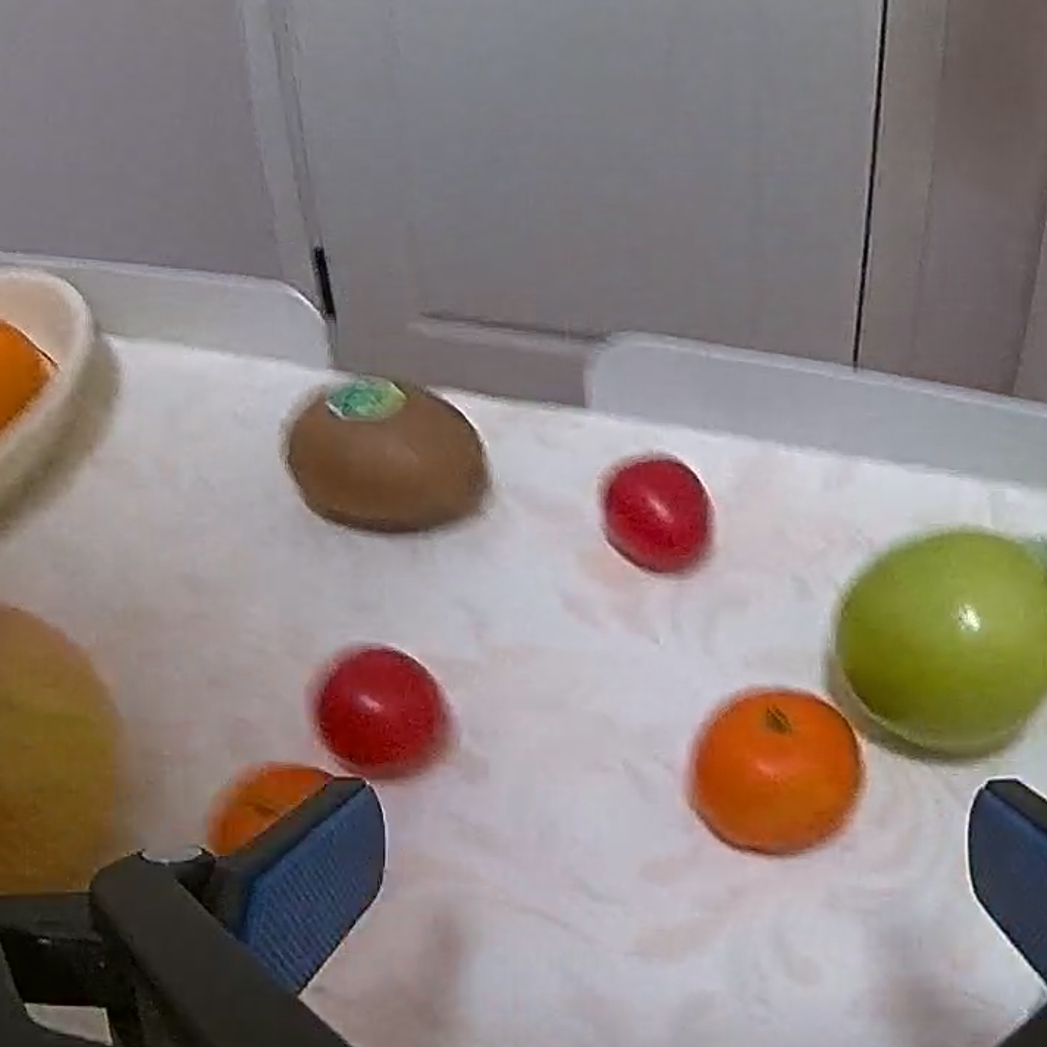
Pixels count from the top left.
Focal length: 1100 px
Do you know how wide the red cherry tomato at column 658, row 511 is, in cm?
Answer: 3.1 cm
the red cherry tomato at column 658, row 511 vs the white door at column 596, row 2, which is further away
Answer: the white door
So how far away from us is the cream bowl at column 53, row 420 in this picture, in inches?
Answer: 13.3 in
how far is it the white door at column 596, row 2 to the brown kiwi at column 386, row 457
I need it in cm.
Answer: 96.5 cm
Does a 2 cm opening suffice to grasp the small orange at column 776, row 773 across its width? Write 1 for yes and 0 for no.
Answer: 0
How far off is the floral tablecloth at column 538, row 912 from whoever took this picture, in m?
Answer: 0.229 m
